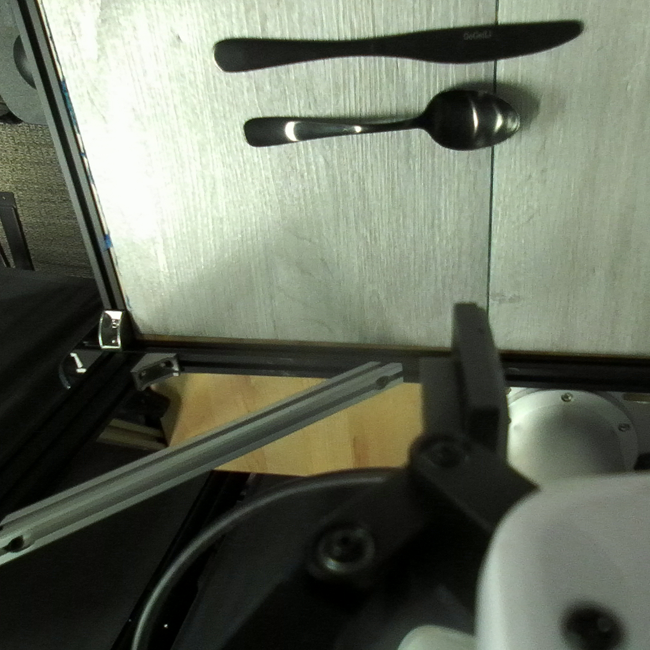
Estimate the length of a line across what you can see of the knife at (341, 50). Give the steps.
True size: about 23.7 cm
Edges: (215, 58), (572, 38)
Size in the image = sqrt((572 - 215)^2 + (58 - 38)^2) = 358 px
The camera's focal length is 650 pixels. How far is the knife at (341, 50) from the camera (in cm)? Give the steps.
Distance = focal length * true size / size in the image = 650 * 23.7 / 358 = 43.0 cm
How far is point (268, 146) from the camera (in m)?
0.47
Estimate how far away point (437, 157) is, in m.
0.46
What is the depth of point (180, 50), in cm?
44.6
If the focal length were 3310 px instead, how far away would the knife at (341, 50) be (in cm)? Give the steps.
Distance = focal length * true size / size in the image = 3310 * 23.7 / 358 = 219.1 cm
